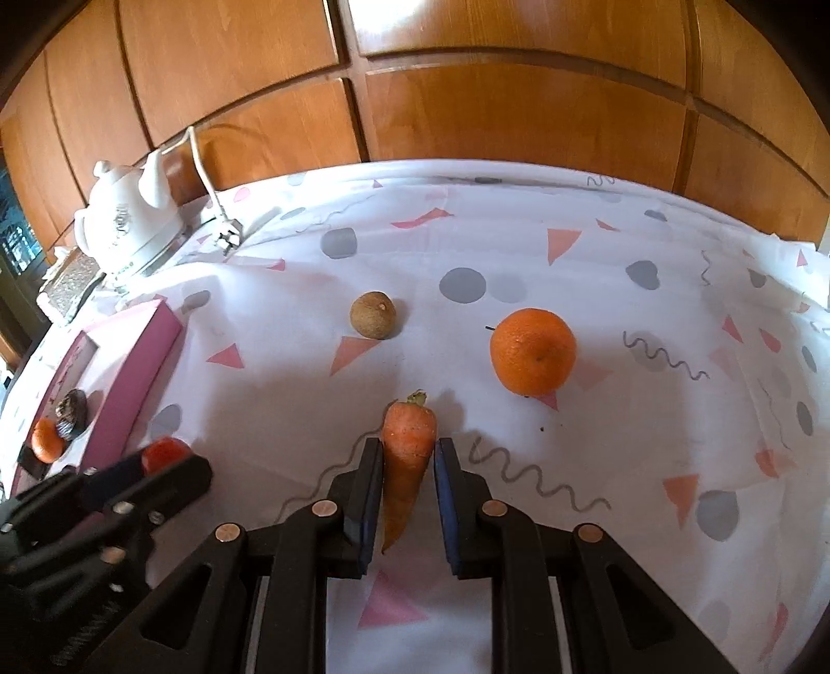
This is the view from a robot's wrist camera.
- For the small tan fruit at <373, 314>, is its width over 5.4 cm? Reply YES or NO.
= NO
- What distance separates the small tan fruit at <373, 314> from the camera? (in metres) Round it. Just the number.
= 0.17
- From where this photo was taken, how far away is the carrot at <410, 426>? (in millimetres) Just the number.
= 116
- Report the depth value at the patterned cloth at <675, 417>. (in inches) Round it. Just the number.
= 5
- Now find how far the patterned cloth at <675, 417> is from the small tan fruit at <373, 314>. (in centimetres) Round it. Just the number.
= 18
